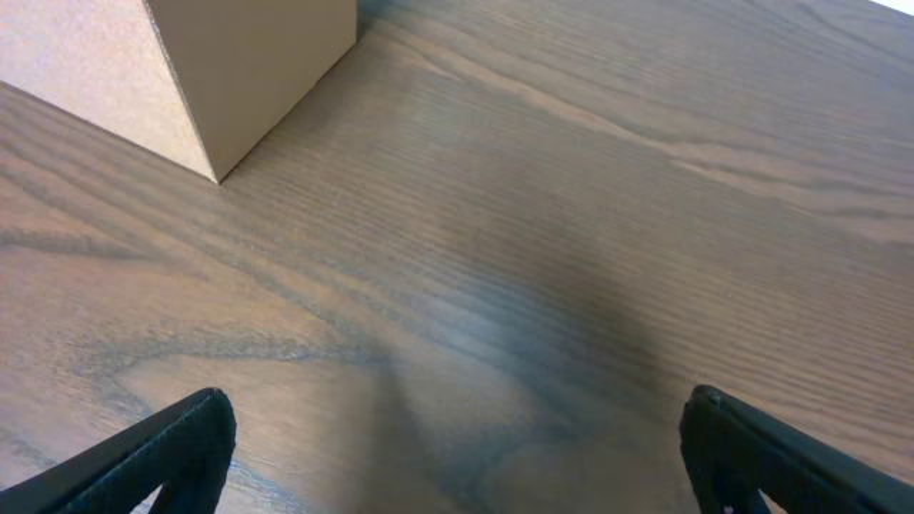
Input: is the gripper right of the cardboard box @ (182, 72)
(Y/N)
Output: Y
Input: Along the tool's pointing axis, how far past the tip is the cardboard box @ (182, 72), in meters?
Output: 0.113 meters
